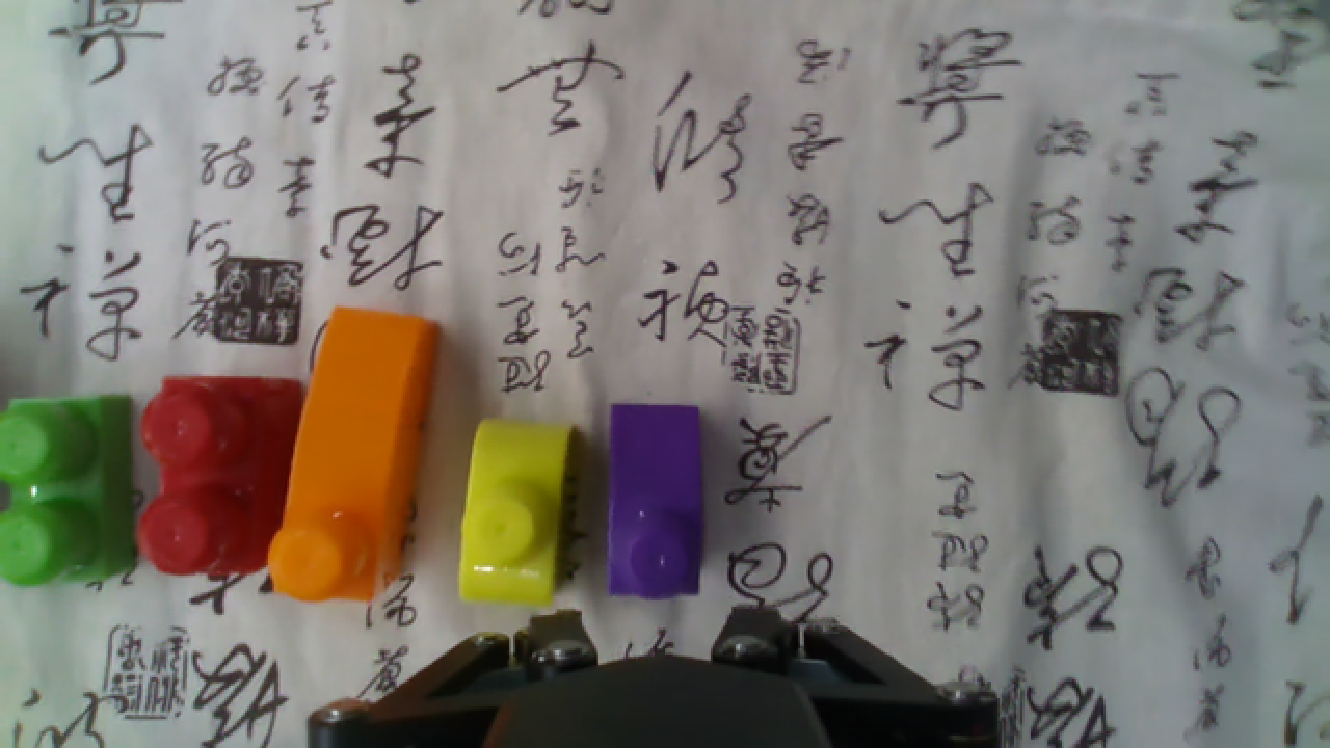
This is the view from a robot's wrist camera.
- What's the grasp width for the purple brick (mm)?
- Approx. 30 millimeters.
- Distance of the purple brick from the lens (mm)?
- Approx. 306 millimeters.
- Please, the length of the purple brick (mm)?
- Approx. 66 millimeters.
